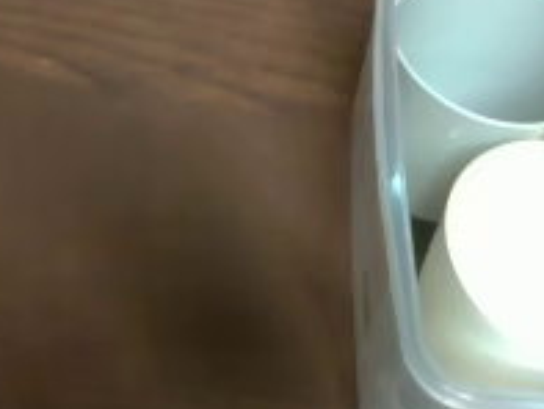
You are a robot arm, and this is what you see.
The spot at pixel (299, 244) lies at roughly 36.2 cm from the camera.
The camera is separated from the spot at pixel (523, 241) by 27.7 cm.
From where the picture was taken, the spot at pixel (73, 181) is about 36.1 cm away.
Along the camera's viewing axis, the spot at pixel (258, 200) is 37.0 cm out.
